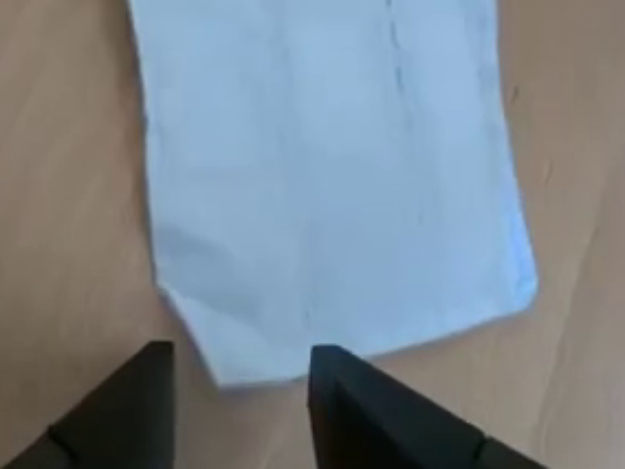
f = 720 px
So is the spot at (544, 120) further from the camera than 400 mm, would you say? (Y/N) Answer: N
Tell me: the spot at (56, 205) or the spot at (348, 188), which is nearer the camera? Answer: the spot at (56, 205)
Depth ordering question: the spot at (9, 86) in front of the spot at (419, 227) relative to the camera? (Y/N) Answer: Y
Estimate the camera's range to the spot at (406, 371). Answer: 143 mm
What distance separates the spot at (544, 120) from the spot at (340, 113)? Answer: 57 mm
distance from camera to the spot at (340, 113)? Answer: 137 mm
